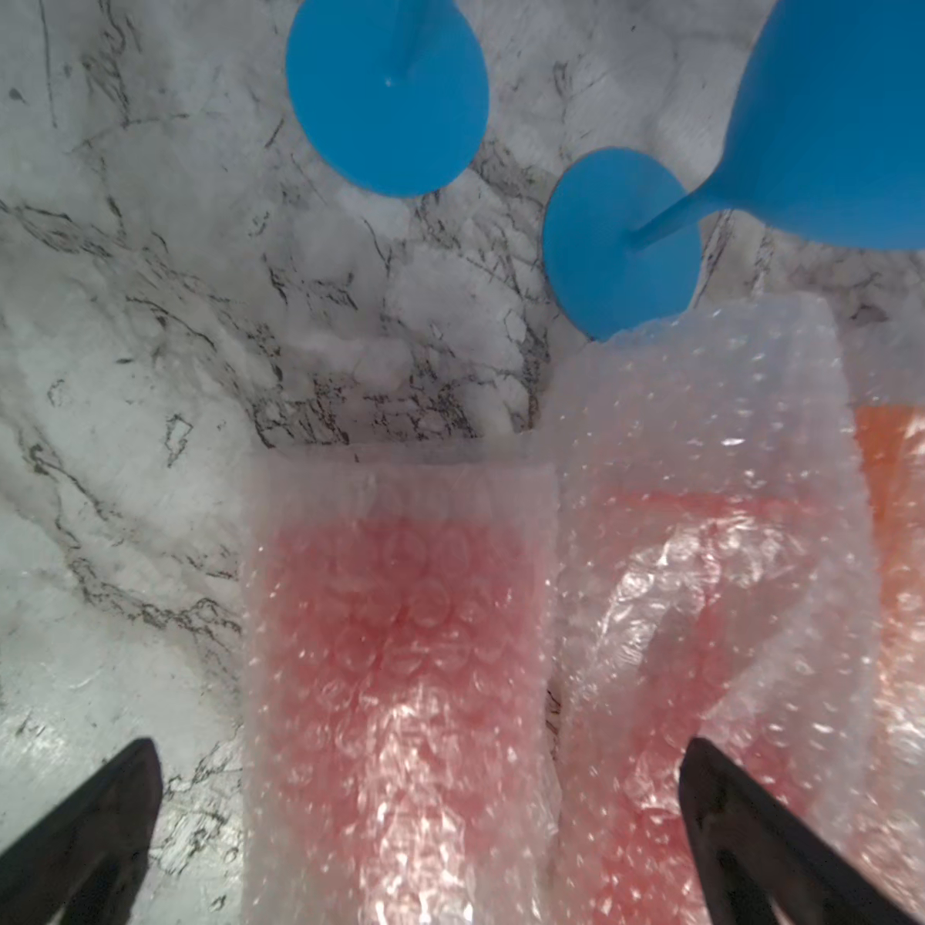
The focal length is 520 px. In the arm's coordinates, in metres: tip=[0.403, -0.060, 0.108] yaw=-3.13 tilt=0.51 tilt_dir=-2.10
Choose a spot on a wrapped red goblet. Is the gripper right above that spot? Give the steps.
Wrapped red goblet: pixel (396, 640)
Spot straight below the gripper: (385, 718)
Gap right in the picture: about 0.002 m
Gap up in the picture: about 0.016 m
Picture right, in the arm's axes = (cos(yaw), sin(yaw)) = (cos(-3.13), sin(-3.13)) = (-1.000, -0.012)
Picture up, in the arm's axes = (-sin(yaw), cos(yaw)) = (0.012, -1.000)
Move = gap right * picture right + gap up * picture up = 0.002 * (-1.000, -0.012) + 0.016 * (0.012, -1.000) = (-0.002, -0.016) m
Goal = tip + move = (0.403, -0.060) + (-0.002, -0.016) = (0.401, -0.076) m
Distance to move = sqrt((-0.002)^2 + (-0.016)^2) = 0.016 m
Lined up (within 0.02 m)? 0.016 < 0.02, so yes
